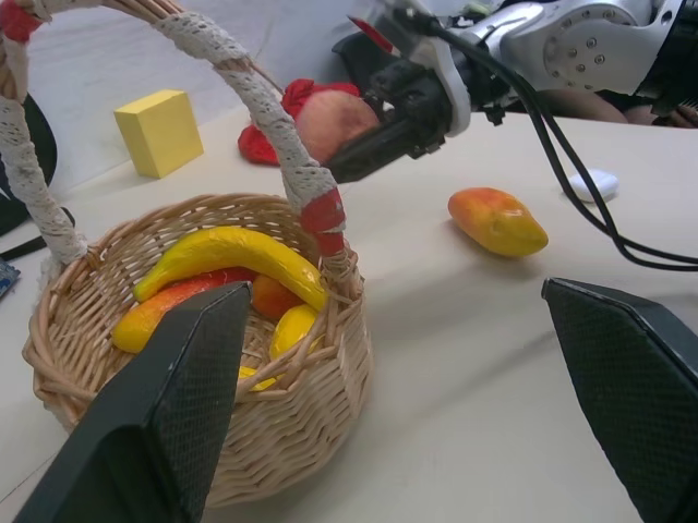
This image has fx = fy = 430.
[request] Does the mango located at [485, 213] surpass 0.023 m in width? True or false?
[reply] True.
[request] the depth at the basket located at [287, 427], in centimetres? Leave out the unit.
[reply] 21
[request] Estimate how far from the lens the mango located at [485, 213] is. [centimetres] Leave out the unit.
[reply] 41
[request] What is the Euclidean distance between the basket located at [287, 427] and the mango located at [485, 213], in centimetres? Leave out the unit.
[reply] 28
